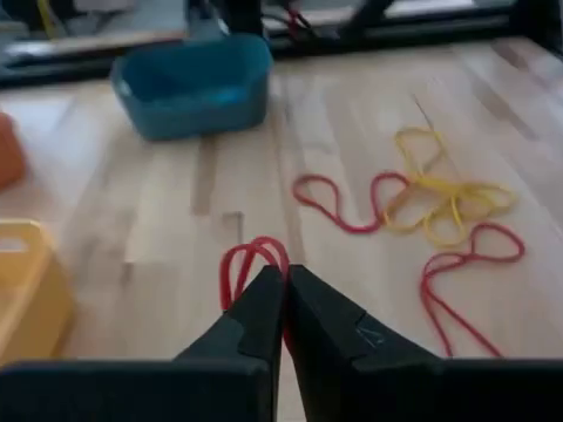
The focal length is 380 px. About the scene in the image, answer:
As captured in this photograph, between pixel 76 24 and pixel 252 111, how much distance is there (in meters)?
3.539

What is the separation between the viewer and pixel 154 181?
1.096 feet

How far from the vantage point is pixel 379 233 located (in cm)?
27.9

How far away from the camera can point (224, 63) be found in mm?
423

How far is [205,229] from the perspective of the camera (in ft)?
0.950

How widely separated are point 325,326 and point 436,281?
0.662ft

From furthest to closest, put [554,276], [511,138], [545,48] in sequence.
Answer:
[545,48] > [511,138] > [554,276]

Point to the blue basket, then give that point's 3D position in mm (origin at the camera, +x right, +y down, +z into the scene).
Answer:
[190, 81], at (-104, -148, 427)

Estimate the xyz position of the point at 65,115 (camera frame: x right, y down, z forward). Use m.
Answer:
(-0.258, -0.114, 0.432)

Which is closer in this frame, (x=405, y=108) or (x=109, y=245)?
(x=109, y=245)

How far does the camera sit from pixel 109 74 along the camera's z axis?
49.5 cm

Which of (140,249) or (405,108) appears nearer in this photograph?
(140,249)

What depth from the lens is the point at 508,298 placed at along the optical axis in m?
0.238

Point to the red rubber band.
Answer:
(249, 264)

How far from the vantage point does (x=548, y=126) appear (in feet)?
1.200

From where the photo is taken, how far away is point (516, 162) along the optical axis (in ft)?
1.084

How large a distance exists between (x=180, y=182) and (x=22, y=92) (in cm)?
32.9

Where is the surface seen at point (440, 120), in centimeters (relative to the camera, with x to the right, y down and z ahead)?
(15.3, -8.8, 38.1)

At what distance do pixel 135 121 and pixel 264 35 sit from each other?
8.82 inches
